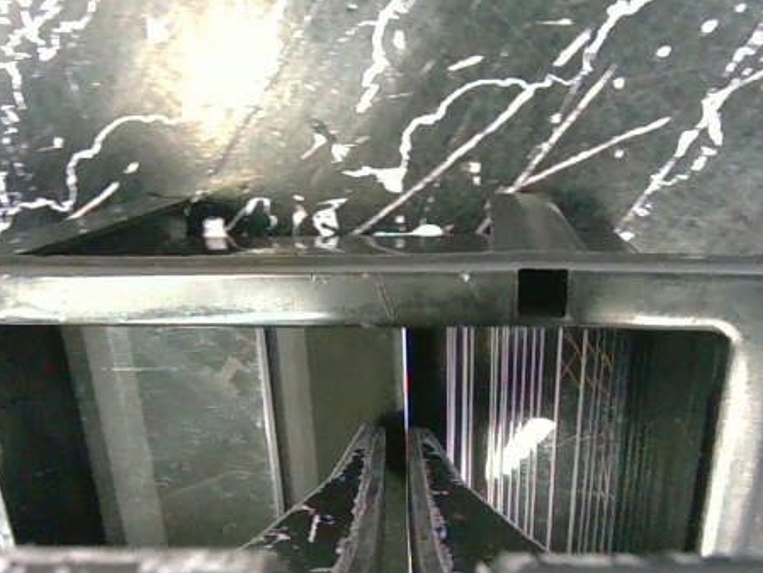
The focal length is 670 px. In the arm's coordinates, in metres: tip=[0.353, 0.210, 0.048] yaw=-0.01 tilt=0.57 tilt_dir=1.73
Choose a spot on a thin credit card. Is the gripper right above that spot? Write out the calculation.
Thin credit card: pixel (405, 386)
Spot straight below the gripper: (411, 399)
Error right in the picture ≈ -0.001 m
Error up in the picture ≈ 0.004 m
Picture right, in the arm's axes = (cos(yaw), sin(yaw)) = (cos(-0.01), sin(-0.01)) = (1.000, -0.010)
Picture up, in the arm's axes = (-sin(yaw), cos(yaw)) = (0.010, 1.000)
Move = error right × picture right + error up × picture up = -0.001 × (1.000, -0.010) + 0.004 × (0.010, 1.000) = (-0.001, 0.004) m
New position = tip + move = (0.353, 0.210) + (-0.001, 0.004) = (0.352, 0.214) m
Length of the move = √((-0.001)² + 0.004²) = 0.004 m
Lined up (within 0.02 m)? 0.004 < 0.02, so yes
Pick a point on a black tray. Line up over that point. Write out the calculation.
Black tray: pixel (366, 291)
Spot straight below the gripper: (411, 399)
Error right in the picture ≈ 0.001 m
Error up in the picture ≈ 0.043 m
Picture right, in the arm's axes = (cos(yaw), sin(yaw)) = (cos(-0.01), sin(-0.01)) = (1.000, -0.010)
Picture up, in the arm's axes = (-sin(yaw), cos(yaw)) = (0.010, 1.000)
Move = error right × picture right + error up × picture up = 0.001 × (1.000, -0.010) + 0.043 × (0.010, 1.000) = (0.001, 0.043) m
New position = tip + move = (0.353, 0.210) + (0.001, 0.043) = (0.354, 0.253) m
Length of the move = √(0.001² + 0.043²) = 0.043 m
Lined up before moving (within 0.02 m)? 0.043 ≥ 0.02, so no
